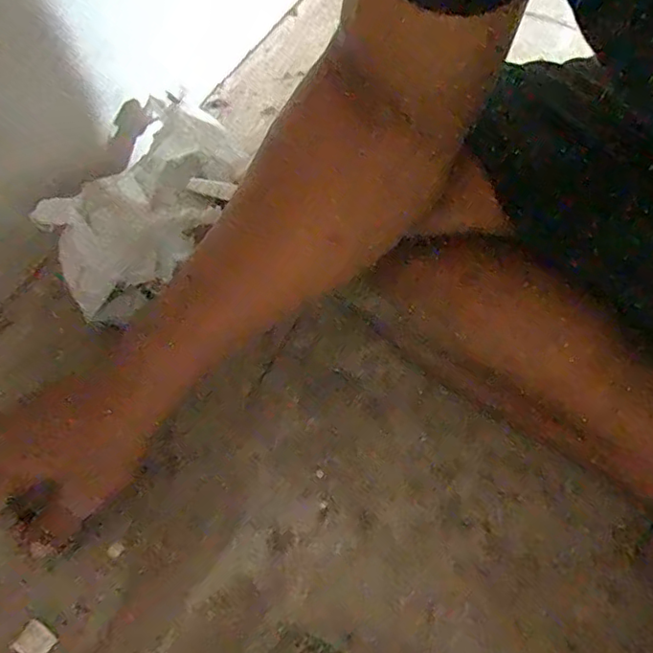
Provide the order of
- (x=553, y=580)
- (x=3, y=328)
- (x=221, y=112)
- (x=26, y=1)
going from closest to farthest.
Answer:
1. (x=26, y=1)
2. (x=553, y=580)
3. (x=3, y=328)
4. (x=221, y=112)

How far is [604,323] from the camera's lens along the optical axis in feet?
1.348

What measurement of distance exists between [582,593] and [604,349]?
0.527ft

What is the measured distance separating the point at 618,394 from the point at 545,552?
0.119 m

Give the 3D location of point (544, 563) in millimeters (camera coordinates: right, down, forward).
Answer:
(148, 160, 414)

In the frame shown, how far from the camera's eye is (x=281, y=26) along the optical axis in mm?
654

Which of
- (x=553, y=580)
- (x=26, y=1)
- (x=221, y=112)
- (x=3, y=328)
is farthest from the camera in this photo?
(x=221, y=112)

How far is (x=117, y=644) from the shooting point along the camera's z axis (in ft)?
1.316

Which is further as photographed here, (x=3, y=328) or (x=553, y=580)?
(x=3, y=328)

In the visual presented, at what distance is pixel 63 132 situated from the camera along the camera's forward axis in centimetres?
47.5

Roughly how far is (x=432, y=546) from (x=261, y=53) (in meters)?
0.523

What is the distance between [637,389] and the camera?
1.356ft

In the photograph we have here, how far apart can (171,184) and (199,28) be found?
212 millimetres

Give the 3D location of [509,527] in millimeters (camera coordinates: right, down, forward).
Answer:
(128, 139, 424)

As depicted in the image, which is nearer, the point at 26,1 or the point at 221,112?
the point at 26,1

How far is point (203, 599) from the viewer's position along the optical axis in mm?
412

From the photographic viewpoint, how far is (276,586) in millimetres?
419

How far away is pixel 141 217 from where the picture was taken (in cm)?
41.4

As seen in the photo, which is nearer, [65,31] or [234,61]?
[65,31]

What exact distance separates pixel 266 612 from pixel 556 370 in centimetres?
25.9

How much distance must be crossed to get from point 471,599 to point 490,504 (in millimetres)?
64

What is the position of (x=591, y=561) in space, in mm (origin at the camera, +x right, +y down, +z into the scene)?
(176, 155, 406)

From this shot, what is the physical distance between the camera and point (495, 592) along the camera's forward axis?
414 millimetres
